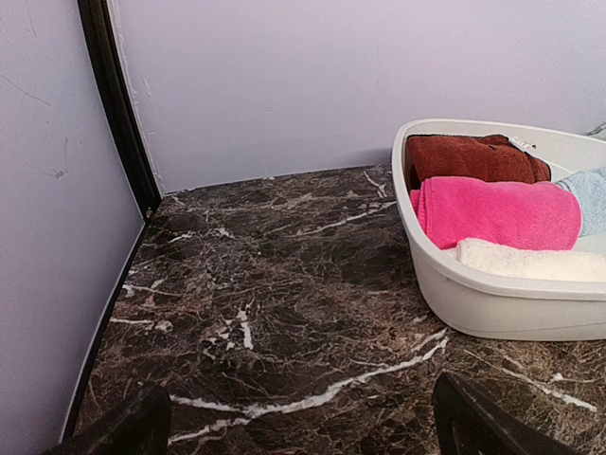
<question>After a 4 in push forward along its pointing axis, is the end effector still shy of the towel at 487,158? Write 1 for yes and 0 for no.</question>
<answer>1</answer>
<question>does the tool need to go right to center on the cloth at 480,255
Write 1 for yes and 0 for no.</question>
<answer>1</answer>
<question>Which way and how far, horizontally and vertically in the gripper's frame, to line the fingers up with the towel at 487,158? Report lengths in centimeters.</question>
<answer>Right 18.8 cm, then up 3.6 cm.</answer>
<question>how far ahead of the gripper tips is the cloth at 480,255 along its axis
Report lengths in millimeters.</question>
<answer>102 mm.</answer>
